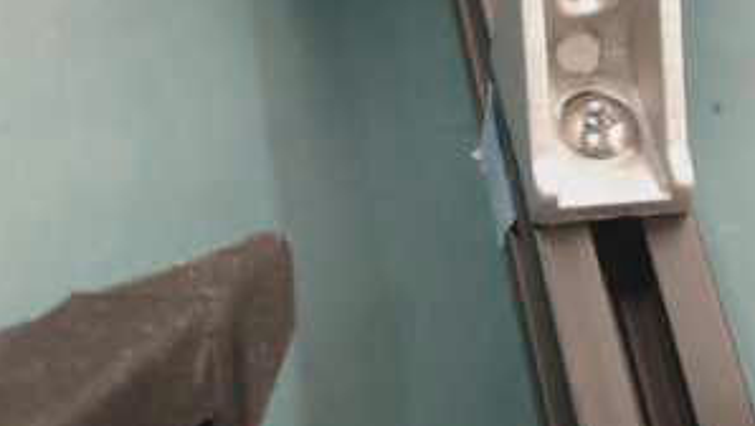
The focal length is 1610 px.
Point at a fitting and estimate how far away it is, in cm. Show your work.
Pixel: (596, 82)
Opposite edges: (495, 55), (683, 47)
Apparent size = sqrt((683 - 495)^2 + (55 - 47)^2) = 188 px
Actual size: about 2.2 cm
Depth = focal length * actual size / apparent size = 1610 * 2.2 / 188 = 18.8 cm
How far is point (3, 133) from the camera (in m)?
0.233
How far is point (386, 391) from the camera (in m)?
0.212
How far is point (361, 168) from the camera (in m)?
0.235
